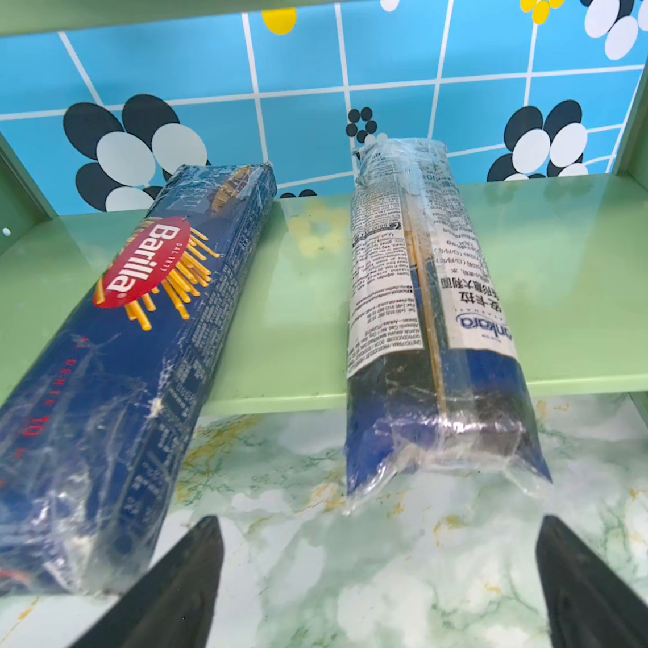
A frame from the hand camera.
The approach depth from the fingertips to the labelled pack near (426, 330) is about 0.081 metres.
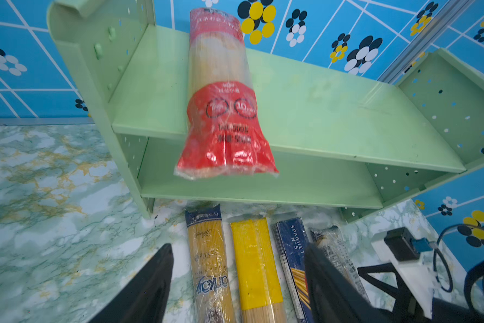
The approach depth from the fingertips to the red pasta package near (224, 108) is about 0.086 metres.
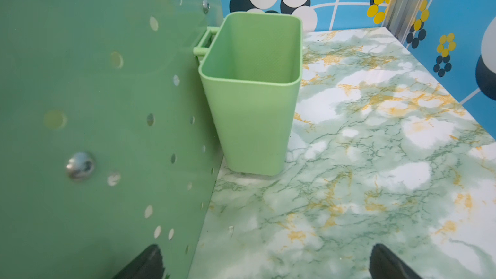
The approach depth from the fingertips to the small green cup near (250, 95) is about 0.064 metres.
